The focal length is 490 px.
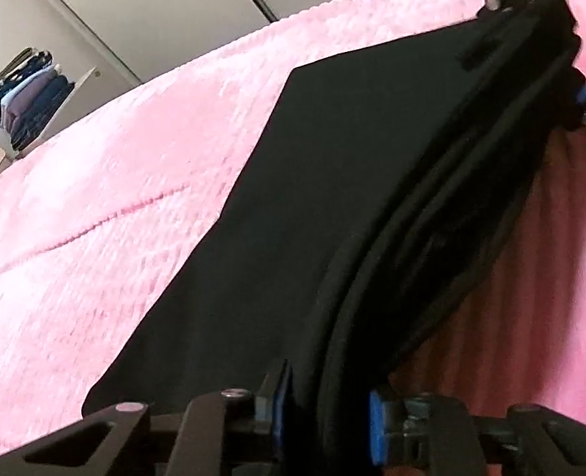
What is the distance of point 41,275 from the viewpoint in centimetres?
59.2

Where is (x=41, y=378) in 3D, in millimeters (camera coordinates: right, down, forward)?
(-255, 134, 426)

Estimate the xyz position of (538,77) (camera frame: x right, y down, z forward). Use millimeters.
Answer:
(121, -83, 213)

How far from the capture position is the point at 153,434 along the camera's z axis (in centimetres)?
9.4

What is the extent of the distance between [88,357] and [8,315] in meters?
0.316

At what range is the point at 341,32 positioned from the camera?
1.643ft

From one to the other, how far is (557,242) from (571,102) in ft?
0.266

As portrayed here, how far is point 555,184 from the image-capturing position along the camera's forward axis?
0.770 feet

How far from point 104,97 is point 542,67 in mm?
1849

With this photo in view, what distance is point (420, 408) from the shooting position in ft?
0.325

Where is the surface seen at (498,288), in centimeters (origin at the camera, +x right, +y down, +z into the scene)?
(10.0, 2.4, 22.2)

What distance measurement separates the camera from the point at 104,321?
1.325ft

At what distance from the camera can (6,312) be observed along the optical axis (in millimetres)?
617

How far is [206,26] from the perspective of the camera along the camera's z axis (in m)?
1.702

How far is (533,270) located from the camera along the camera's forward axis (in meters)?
0.217
